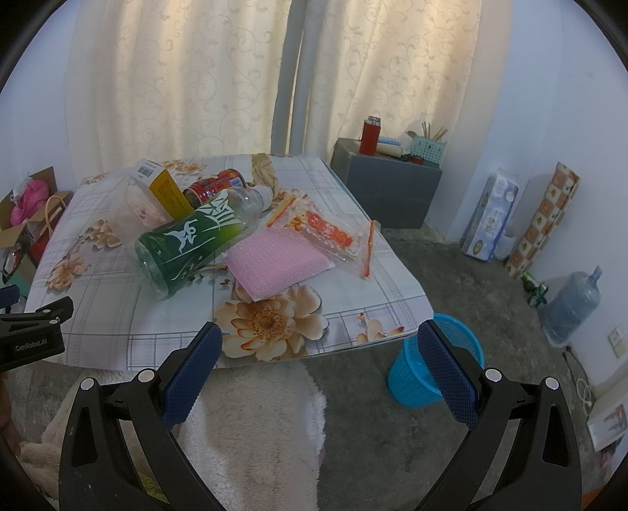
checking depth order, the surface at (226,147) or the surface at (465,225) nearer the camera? surface at (226,147)
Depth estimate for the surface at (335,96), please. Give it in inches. 39.4
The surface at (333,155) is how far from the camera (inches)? 48.7
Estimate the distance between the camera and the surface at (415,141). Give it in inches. 43.5
